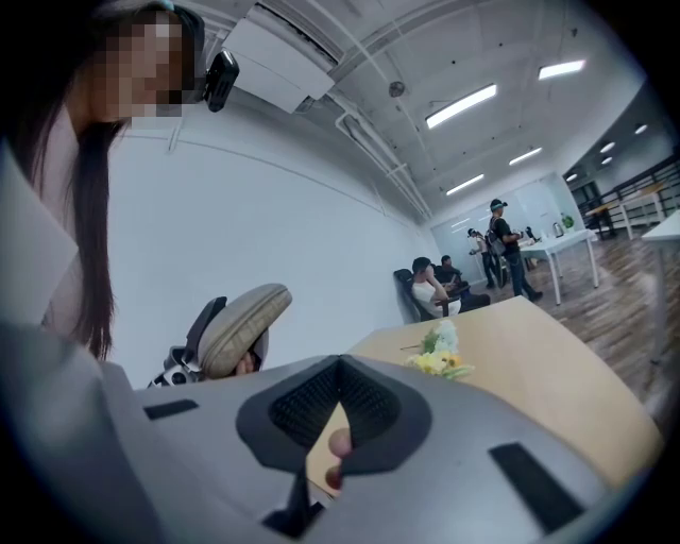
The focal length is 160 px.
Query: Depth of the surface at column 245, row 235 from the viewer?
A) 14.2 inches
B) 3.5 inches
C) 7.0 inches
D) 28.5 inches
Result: D
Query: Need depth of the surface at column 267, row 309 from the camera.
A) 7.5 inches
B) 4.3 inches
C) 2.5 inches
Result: A
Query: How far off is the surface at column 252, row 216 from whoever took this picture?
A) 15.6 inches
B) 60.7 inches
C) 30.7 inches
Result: C
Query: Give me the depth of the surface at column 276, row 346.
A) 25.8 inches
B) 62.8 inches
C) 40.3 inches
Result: A
